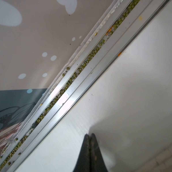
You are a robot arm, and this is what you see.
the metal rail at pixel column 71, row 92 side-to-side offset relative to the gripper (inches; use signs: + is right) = -1.1
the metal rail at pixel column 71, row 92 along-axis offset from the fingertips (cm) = 7.1
